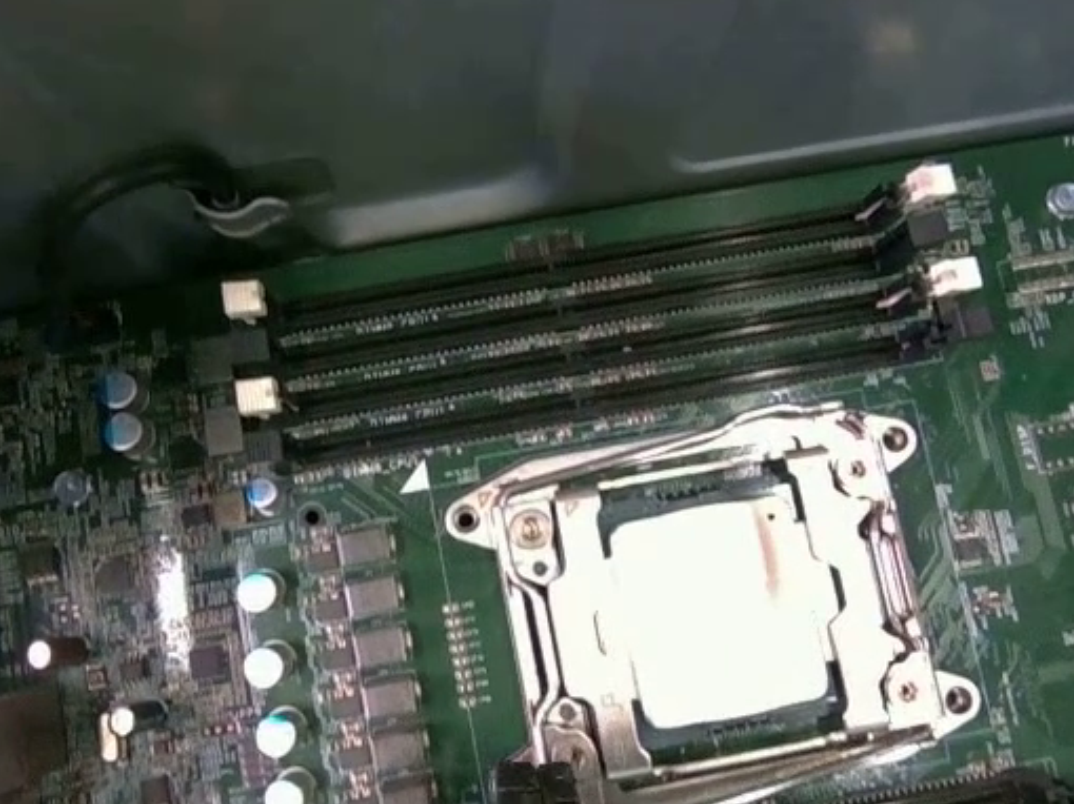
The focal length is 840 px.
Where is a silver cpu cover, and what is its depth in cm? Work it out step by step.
Pixel: (706, 579)
Endpoints: (518, 662), (909, 567)
Apparent size = sqrt((909 - 518)**2 + (662 - 567)**2) = 402 px
True size ~ 8.3 cm
Distance = focal length * true size / apparent size = 840 * 8.3 / 402 = 17.3 cm
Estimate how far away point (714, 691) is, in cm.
16.6
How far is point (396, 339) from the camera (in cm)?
18.0
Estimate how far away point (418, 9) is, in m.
0.119
